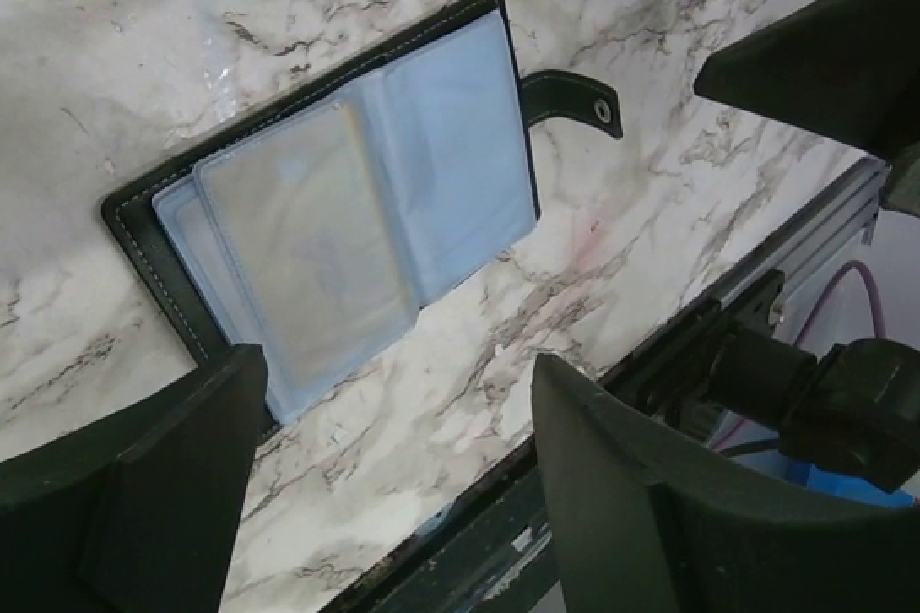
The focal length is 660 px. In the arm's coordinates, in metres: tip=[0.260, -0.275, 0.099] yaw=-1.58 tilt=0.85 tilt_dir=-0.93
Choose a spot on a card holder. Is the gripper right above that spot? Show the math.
Card holder: at (304, 232)
Spot straight below the gripper: (234, 278)
Error right in the image ~ 0.026 m
Error up in the image ~ 0.008 m
Image right, in the arm's axes = (cos(yaw), sin(yaw)) = (cos(-1.58), sin(-1.58)) = (-0.009, -1.000)
Image up, in the arm's axes = (-sin(yaw), cos(yaw)) = (1.000, -0.009)
Move = error right * image right + error up * image up = 0.026 * (-0.009, -1.000) + 0.008 * (1.000, -0.009) = (0.008, -0.026) m
Target = tip + move = (0.260, -0.275) + (0.008, -0.026) = (0.268, -0.301) m
Length of the move = sqrt(0.008**2 + (-0.026)**2) = 0.027 m
Lined up (within 0.02 m)? 0.027 >= 0.02, so no
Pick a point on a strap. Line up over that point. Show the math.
Strap: at (552, 93)
Spot straight below the gripper: (234, 278)
Error right in the image ~ 0.149 m
Error up in the image ~ 0.040 m
Image right, in the arm's axes = (cos(yaw), sin(yaw)) = (cos(-1.58), sin(-1.58)) = (-0.009, -1.000)
Image up, in the arm's axes = (-sin(yaw), cos(yaw)) = (1.000, -0.009)
Move = error right * image right + error up * image up = 0.149 * (-0.009, -1.000) + 0.040 * (1.000, -0.009) = (0.039, -0.149) m
Target = tip + move = (0.260, -0.275) + (0.039, -0.149) = (0.299, -0.424) m
Length of the move = sqrt(0.039**2 + (-0.149)**2) = 0.154 m
Lined up before moving (within 0.02 m)? 0.154 >= 0.02, so no
